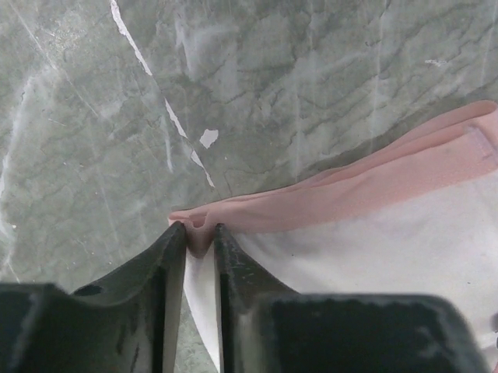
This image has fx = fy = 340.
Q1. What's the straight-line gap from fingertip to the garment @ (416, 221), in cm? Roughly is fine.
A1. about 9 centimeters

